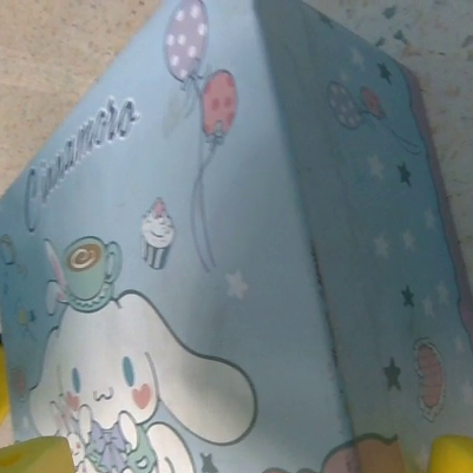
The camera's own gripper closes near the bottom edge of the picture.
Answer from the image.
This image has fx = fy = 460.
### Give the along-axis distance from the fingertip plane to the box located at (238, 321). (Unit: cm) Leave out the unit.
1.1

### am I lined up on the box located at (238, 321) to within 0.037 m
Yes

